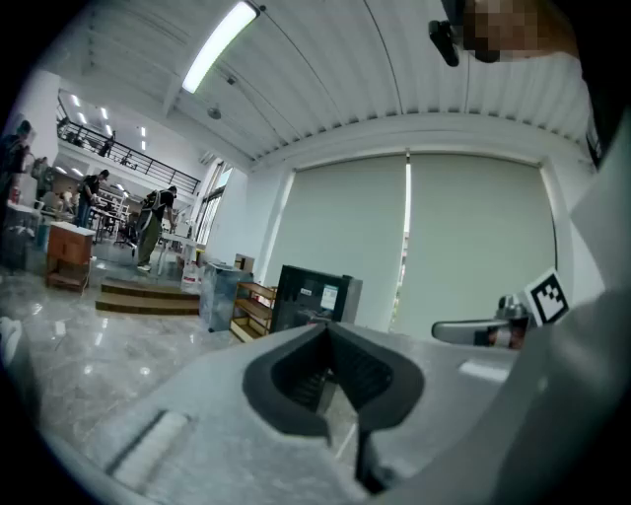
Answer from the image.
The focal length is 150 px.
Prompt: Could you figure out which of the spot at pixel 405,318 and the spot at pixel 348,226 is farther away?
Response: spot at pixel 348,226

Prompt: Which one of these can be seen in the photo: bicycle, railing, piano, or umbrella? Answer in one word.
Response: Railing

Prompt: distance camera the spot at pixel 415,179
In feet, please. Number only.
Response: 4.4

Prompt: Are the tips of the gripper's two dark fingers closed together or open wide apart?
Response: Closed together

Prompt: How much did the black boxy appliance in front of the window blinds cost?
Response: I can't tell what it cost from the photo.

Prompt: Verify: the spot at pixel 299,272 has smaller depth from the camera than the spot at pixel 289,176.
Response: yep

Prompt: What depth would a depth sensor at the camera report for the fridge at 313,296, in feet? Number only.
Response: 2.3

